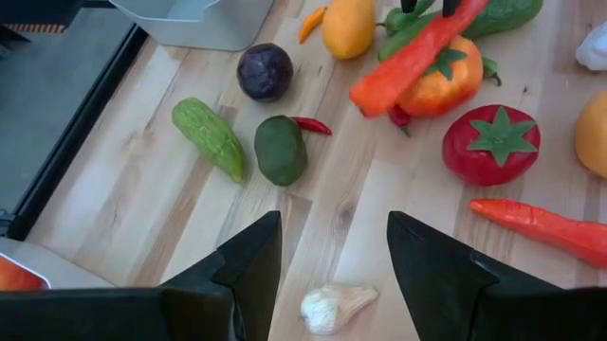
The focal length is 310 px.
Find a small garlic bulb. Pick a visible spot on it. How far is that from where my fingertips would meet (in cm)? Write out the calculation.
Where the fingertips would meet: at (334, 227), depth: about 11.0 cm
Small garlic bulb: at (338, 308), depth: about 24.1 cm
Forward = object depth - fingertip depth = 24.1 - 11.0 = 13.1 cm
Right of the fingertips: about 1.5 cm
Down from the fingertips: about 8.7 cm
Total distance = sqrt(forward^2 + right^2 + down^2) = sqrt(13.1^2 + 1.5^2 + 8.7^2) = 15.8 cm
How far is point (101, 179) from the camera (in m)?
0.404
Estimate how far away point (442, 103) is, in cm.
27.7
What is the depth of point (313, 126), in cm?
33.7
